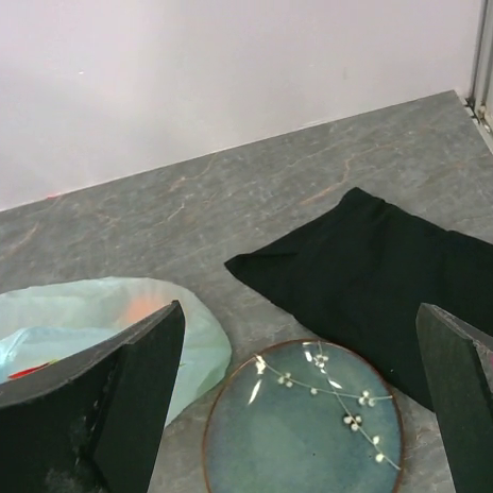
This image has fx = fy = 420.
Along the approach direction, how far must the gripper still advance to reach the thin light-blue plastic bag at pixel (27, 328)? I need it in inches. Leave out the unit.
5.6

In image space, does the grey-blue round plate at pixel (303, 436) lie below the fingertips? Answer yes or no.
Yes.

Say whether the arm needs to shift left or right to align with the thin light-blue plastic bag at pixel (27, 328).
left

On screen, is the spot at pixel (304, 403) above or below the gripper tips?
Below.

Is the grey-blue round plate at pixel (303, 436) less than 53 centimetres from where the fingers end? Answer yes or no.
Yes.

